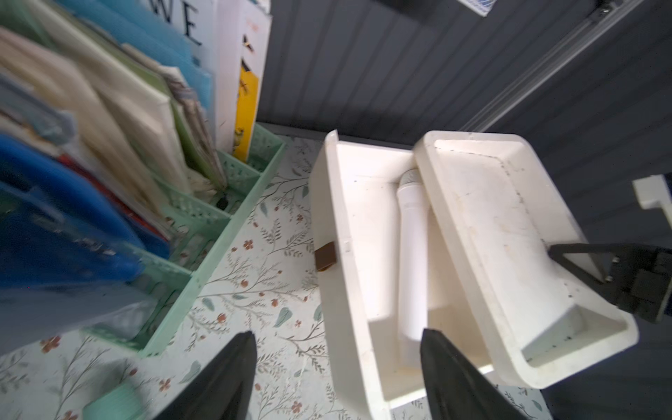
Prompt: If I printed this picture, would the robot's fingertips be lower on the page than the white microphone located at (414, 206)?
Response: yes

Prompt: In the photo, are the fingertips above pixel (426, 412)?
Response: yes

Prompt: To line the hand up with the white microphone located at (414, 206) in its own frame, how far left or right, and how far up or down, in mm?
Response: 104 millimeters to the right, 49 millimeters down

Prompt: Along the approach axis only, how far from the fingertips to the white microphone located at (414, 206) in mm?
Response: 217 millimeters

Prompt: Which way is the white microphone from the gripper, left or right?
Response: right

